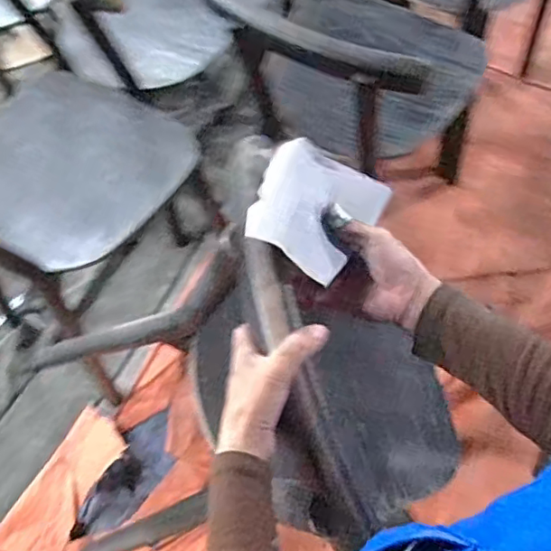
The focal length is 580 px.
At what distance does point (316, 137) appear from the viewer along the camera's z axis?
1149 mm

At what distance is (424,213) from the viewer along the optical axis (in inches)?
62.89

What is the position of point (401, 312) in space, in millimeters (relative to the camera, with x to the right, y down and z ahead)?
(108, 32, 498)

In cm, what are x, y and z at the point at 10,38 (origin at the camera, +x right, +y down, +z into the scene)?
(-67.0, -60.0, 146.9)

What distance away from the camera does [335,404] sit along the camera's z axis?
85.1cm

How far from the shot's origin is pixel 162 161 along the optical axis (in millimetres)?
1117

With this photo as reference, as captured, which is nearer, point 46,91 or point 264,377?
point 264,377

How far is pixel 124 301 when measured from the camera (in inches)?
62.89

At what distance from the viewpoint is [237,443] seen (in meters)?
0.430

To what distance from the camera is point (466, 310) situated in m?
0.485

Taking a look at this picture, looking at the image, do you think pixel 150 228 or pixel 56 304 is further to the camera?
pixel 150 228

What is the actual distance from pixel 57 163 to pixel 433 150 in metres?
0.990

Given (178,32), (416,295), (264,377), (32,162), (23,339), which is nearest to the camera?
(264,377)

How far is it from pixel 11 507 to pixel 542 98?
1804 mm

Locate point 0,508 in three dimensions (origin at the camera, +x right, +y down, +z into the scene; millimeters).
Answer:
(-636, 538, 1343)

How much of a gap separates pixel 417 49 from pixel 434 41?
0.038 meters

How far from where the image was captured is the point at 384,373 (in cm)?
88.7

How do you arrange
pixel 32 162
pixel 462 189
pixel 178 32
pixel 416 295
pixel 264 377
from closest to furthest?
1. pixel 264 377
2. pixel 416 295
3. pixel 32 162
4. pixel 178 32
5. pixel 462 189

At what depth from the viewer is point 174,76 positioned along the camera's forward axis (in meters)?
1.270

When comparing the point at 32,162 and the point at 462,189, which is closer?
the point at 32,162

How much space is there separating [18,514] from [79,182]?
0.757m

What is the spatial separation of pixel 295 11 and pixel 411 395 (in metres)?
0.852

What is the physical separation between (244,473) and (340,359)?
47.0cm
